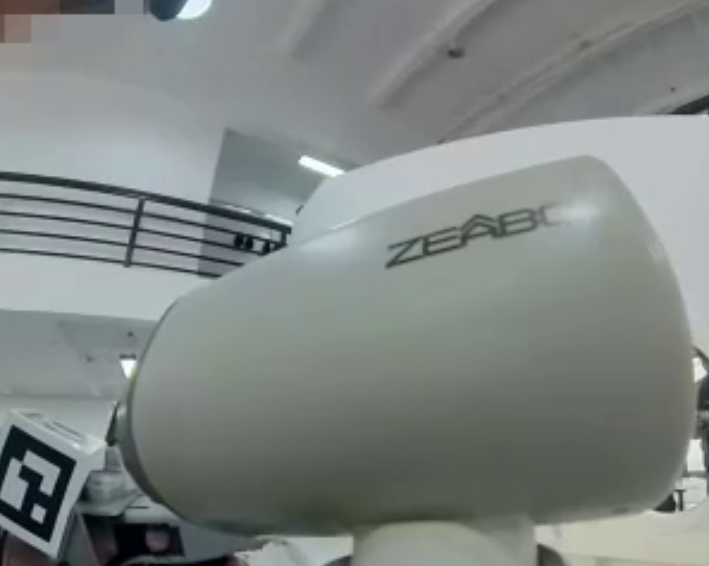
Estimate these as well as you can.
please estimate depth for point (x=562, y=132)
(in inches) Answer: It's 54.4 in away.
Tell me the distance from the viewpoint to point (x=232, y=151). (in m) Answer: 4.764 m or so.
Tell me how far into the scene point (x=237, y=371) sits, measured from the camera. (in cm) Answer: Somewhere near 8.1 cm.
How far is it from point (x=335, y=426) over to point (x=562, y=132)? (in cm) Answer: Looks like 170.5 cm.
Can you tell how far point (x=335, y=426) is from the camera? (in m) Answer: Roughly 0.065 m from the viewpoint.
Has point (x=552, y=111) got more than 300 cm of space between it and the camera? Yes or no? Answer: yes
